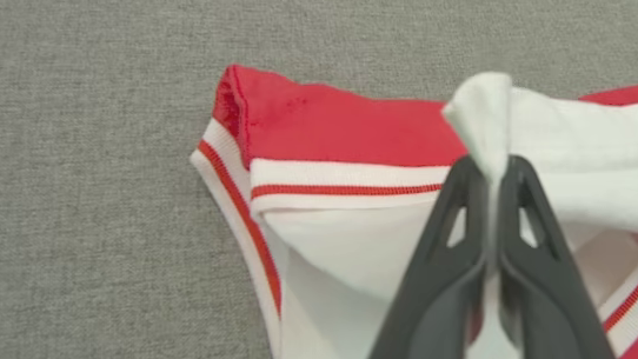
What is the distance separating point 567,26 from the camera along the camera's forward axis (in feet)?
0.866

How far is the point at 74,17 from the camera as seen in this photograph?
9.71 inches

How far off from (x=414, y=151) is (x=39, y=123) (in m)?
0.128

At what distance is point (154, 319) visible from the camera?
191 millimetres

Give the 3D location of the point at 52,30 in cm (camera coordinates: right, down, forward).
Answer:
(-9.8, -5.7, 24.3)

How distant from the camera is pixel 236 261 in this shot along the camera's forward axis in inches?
7.86

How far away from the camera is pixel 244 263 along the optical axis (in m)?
0.200

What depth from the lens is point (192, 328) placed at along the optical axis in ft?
0.623

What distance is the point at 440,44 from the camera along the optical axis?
25.1cm

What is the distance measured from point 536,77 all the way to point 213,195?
14.6 cm

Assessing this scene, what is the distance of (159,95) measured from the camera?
229 mm

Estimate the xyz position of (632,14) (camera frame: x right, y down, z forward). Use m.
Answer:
(0.165, -0.089, 0.273)

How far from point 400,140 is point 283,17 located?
90mm

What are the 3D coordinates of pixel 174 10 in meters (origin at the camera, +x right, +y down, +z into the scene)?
(-0.057, -0.070, 0.252)

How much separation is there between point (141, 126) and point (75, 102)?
2.4cm

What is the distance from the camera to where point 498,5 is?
0.268 m
